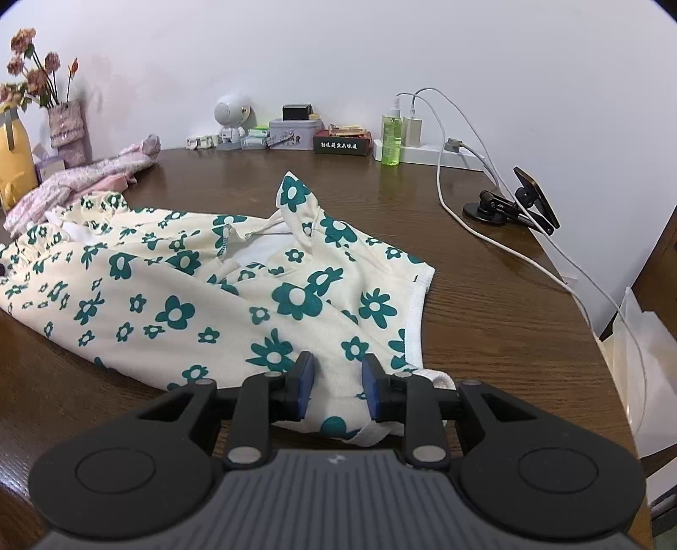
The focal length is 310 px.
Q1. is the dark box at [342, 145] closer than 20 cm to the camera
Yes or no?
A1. No

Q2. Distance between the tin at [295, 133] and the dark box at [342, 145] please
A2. 10.8 cm

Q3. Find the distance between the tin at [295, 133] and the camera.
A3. 59.7 cm

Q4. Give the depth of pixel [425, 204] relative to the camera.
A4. 38.7 cm

